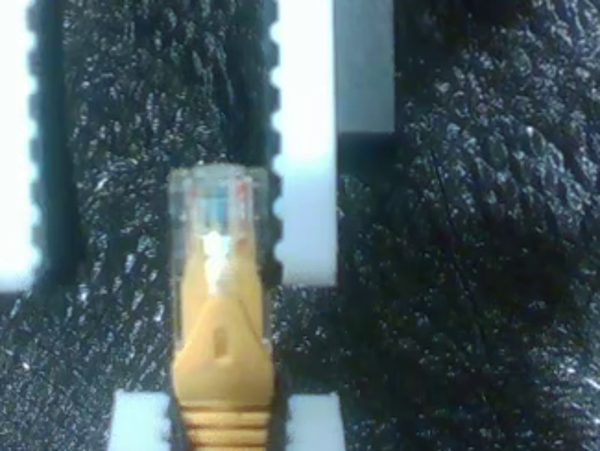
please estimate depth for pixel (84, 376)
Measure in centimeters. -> 39.0
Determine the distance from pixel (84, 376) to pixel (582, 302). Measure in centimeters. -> 16.9
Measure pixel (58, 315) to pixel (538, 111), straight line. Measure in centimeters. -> 18.0
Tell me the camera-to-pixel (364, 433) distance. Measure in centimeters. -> 37.1
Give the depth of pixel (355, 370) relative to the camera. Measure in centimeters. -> 37.5
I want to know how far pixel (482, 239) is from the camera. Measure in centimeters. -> 37.5
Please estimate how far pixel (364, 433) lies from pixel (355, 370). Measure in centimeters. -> 2.0
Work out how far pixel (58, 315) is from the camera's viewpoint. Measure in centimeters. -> 39.6
